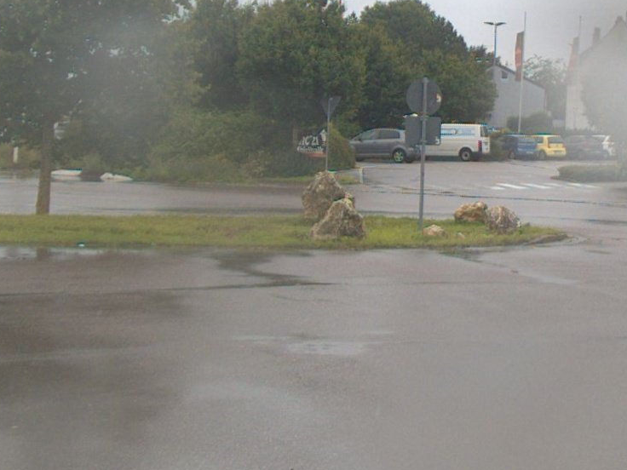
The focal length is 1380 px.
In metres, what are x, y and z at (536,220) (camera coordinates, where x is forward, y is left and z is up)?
(23.53, -3.83, 0.22)

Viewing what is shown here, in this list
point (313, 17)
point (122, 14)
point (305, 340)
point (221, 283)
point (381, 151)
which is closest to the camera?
point (305, 340)

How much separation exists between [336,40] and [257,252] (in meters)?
30.2

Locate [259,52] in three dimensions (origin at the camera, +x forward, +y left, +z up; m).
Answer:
(46.90, 1.83, 5.92)

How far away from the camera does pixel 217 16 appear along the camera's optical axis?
52.8 meters

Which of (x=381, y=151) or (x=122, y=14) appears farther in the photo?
(x=381, y=151)

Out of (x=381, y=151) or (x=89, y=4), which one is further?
(x=381, y=151)

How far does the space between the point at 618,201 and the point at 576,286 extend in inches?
946

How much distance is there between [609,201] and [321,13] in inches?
609

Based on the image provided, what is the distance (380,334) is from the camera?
395 inches

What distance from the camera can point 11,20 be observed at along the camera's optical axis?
68.9 feet

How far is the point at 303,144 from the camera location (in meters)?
48.1

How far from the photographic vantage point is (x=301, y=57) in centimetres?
4566

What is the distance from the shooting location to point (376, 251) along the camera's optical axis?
1784 cm

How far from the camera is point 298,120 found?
1885 inches

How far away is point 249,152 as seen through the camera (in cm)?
4958

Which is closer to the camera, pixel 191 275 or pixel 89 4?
pixel 191 275

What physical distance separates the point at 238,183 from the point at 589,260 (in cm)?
2768

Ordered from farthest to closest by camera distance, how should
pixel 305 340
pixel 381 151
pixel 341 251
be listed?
pixel 381 151 → pixel 341 251 → pixel 305 340

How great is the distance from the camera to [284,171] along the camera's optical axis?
158 ft

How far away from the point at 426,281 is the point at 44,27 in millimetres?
9331

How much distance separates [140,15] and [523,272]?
945 cm

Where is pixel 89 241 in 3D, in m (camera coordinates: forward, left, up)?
(17.09, 2.72, -0.06)
